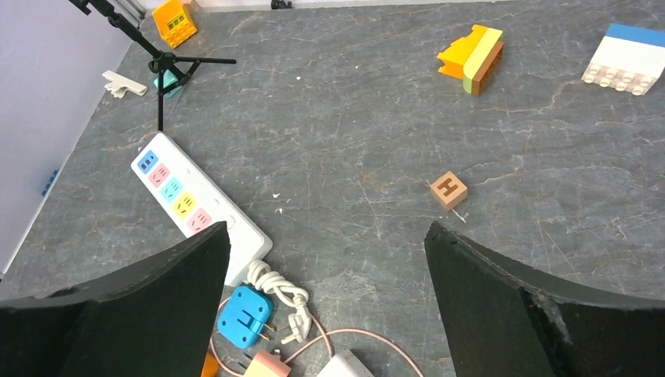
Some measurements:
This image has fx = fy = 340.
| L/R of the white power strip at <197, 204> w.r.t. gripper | Left |
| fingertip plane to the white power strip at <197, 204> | 21.1 cm |
